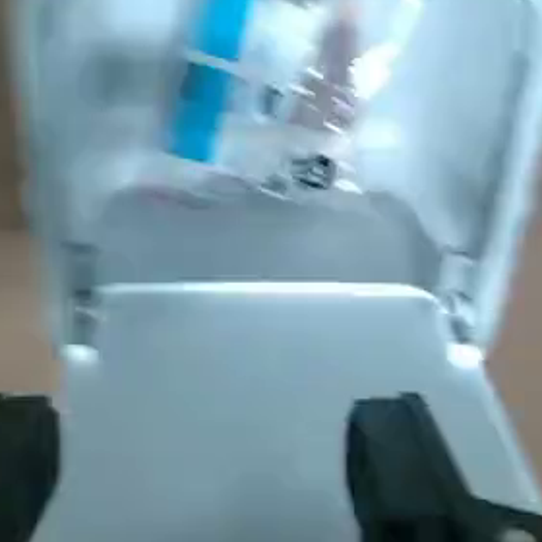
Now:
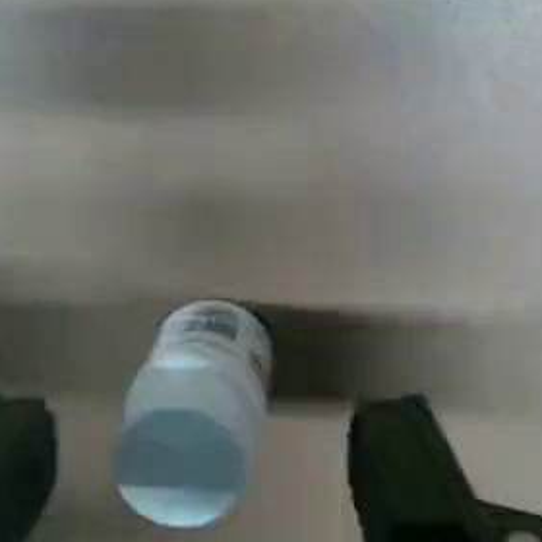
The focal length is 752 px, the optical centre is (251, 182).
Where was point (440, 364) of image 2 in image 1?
out of view
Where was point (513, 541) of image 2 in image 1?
on the gripper
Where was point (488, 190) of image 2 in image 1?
out of view
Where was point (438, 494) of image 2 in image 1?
on the gripper
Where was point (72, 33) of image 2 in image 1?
out of view
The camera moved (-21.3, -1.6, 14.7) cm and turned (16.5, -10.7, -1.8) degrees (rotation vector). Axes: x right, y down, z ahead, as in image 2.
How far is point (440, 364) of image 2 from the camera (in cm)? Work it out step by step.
Match in image 1: out of view, so can't triangulate
Depth by eye ≈ 20.0 cm
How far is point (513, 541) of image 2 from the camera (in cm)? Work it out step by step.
Match in image 1: it moves with the camera, so can't triangulate
Depth by eye ≈ 9.4 cm
